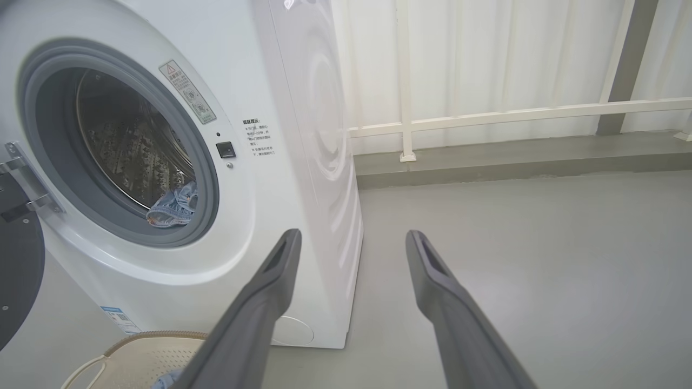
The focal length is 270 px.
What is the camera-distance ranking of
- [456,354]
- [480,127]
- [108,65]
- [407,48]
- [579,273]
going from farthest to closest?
[480,127] > [407,48] > [579,273] > [108,65] > [456,354]

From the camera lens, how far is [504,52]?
3.295ft

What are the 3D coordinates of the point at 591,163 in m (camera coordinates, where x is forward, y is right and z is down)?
(0.994, 0.945, -0.198)

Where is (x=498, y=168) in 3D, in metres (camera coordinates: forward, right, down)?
(1.067, 0.615, -0.186)

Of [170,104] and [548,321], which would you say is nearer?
[170,104]

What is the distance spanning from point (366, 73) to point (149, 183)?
917mm

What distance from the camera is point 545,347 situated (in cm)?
50.5

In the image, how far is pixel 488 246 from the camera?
2.534 feet

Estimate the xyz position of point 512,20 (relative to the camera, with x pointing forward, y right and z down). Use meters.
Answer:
(0.935, 0.605, -0.704)

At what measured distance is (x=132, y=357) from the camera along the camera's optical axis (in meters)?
0.514

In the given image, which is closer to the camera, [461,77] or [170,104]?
[170,104]

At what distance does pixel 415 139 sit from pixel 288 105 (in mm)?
1050

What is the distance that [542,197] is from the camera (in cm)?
93.4

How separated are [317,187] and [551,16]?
1147 mm

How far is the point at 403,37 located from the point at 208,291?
1.072 m

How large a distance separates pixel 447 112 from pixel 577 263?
0.765m

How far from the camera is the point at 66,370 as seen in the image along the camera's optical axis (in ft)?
1.998

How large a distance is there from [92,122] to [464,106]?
1.210m

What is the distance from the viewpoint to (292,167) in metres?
0.340

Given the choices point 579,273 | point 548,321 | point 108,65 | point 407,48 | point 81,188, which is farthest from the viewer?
point 407,48

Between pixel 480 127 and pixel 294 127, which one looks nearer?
pixel 294 127

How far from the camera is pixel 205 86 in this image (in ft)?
1.036

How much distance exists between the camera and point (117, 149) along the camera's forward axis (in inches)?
20.51
